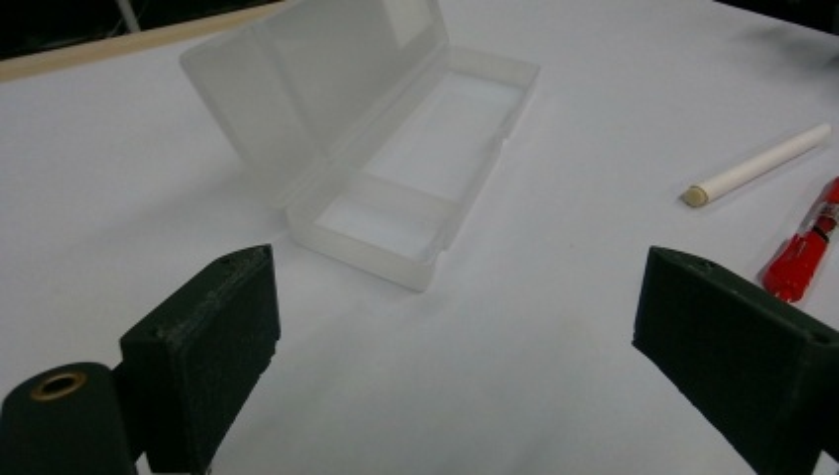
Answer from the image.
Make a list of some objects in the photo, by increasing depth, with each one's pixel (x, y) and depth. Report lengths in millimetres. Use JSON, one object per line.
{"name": "red marker pen", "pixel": [790, 274], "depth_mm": 195}
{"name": "white stick", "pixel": [703, 192], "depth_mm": 237}
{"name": "clear plastic case", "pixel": [376, 135], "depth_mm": 267}

